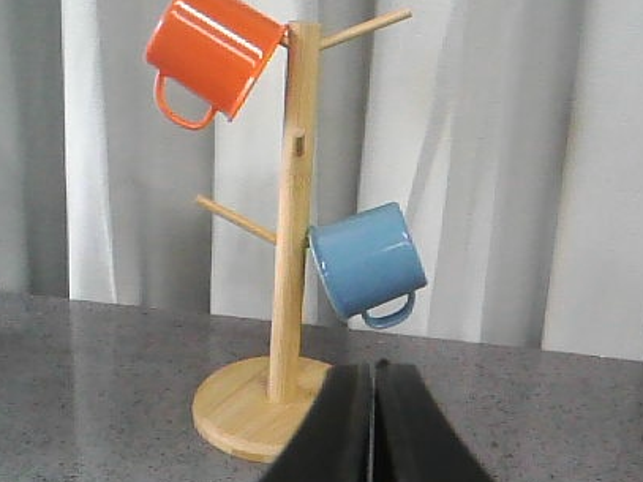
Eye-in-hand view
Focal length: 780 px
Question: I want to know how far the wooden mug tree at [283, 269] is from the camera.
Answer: roughly 55.7 centimeters

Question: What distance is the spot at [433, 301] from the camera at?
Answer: roughly 71.7 centimeters

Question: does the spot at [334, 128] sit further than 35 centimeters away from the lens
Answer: yes

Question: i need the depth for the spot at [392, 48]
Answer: roughly 63.6 centimeters

